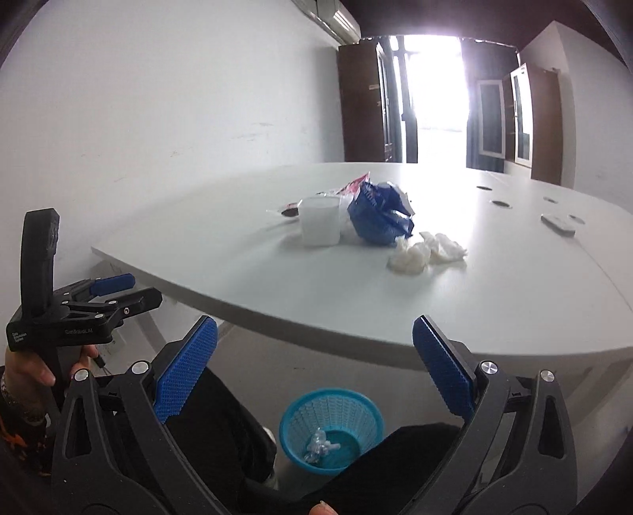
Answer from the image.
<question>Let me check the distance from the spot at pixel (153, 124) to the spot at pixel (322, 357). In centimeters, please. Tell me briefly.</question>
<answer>About 122.4 centimetres, straight-line.</answer>
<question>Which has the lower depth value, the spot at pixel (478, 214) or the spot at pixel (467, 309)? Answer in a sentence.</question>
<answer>The spot at pixel (467, 309) is the nearer one.</answer>
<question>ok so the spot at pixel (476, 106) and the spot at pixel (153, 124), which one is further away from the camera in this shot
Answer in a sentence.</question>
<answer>The spot at pixel (476, 106) is more distant.</answer>
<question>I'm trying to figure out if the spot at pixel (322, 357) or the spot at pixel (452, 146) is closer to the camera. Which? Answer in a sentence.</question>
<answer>The spot at pixel (322, 357) is nearer.</answer>
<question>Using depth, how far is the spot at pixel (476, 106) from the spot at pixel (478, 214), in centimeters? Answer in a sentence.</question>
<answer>They're about 309.7 centimetres apart.</answer>
